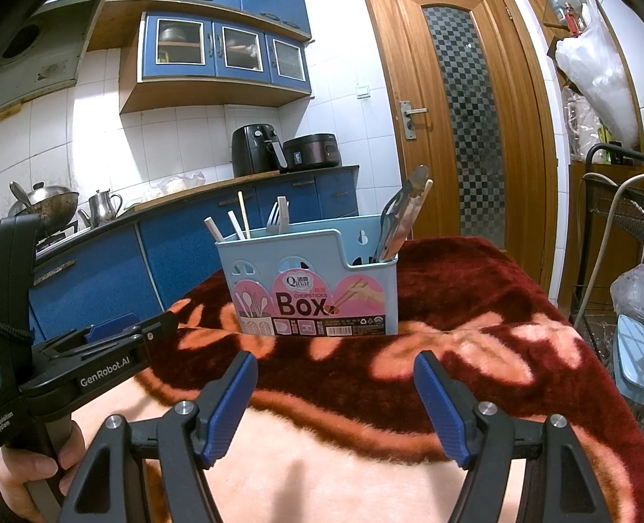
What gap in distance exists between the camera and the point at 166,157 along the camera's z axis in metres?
1.103

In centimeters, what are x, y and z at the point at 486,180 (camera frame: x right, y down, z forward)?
(75.3, -39.1, 104.1)

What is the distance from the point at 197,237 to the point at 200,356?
608 millimetres

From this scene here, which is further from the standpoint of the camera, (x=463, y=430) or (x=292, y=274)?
(x=292, y=274)

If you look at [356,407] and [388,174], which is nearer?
[356,407]

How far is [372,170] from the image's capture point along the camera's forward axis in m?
1.495

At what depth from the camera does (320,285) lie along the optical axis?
0.257 m

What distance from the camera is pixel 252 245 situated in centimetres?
26.5

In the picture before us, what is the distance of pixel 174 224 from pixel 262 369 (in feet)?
2.149

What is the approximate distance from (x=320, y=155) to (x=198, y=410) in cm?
145.7

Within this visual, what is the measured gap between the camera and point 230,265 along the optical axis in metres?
0.285

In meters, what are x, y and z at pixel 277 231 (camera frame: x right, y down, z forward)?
(-0.052, -0.036, 0.314)

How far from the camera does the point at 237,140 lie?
120.0cm

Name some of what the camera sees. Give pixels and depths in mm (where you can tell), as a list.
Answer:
- pale blue chopstick box [309, 287]: 260 mm
- wire cart [635, 223]

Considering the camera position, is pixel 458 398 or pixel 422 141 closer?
pixel 458 398

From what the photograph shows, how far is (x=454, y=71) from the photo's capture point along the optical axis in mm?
894

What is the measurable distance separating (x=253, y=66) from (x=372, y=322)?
55.82 inches

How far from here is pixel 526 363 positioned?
6.45 inches
